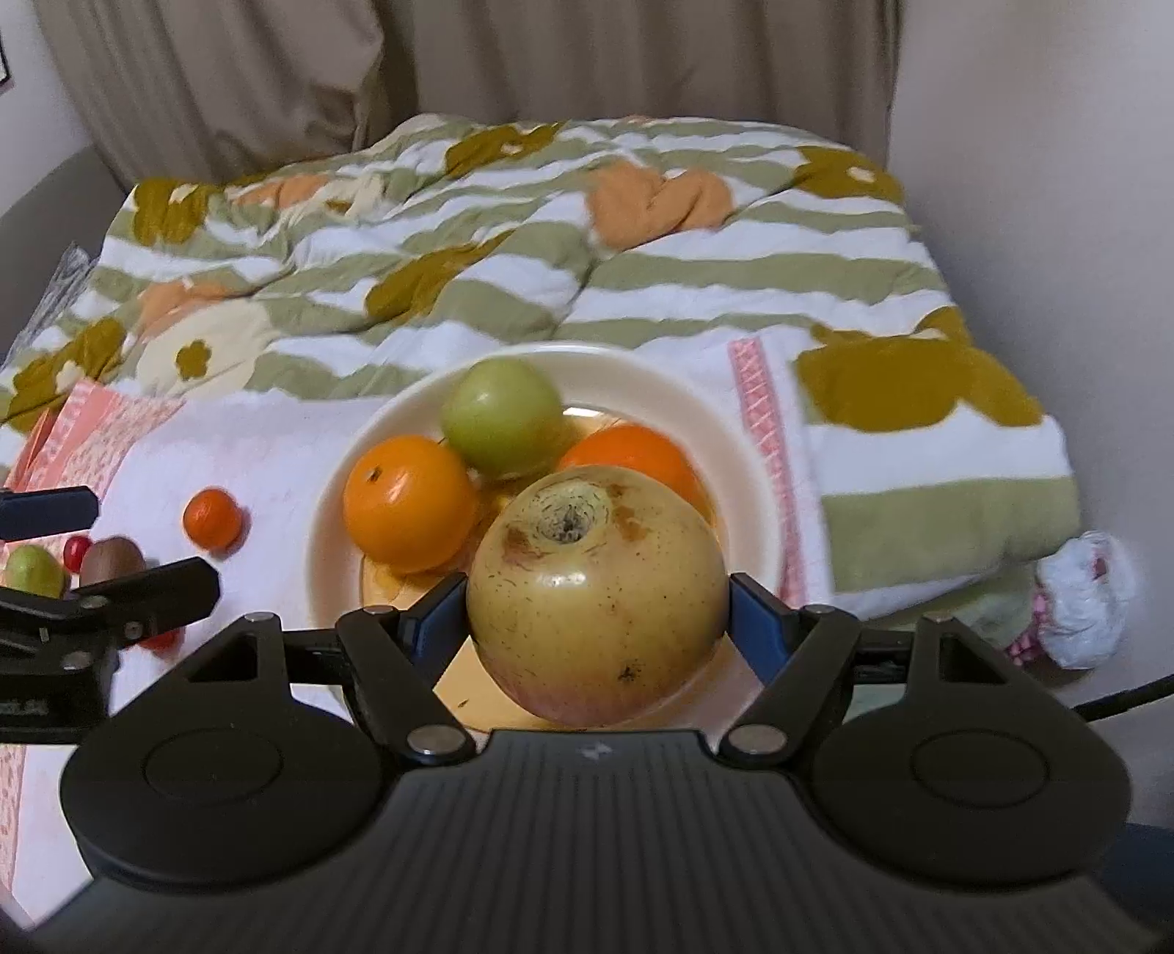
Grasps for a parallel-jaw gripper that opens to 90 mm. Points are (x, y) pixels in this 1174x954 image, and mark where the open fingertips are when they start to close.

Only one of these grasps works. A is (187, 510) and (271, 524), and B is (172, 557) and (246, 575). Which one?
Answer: A

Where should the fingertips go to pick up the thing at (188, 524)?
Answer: [[193, 567], [250, 489]]

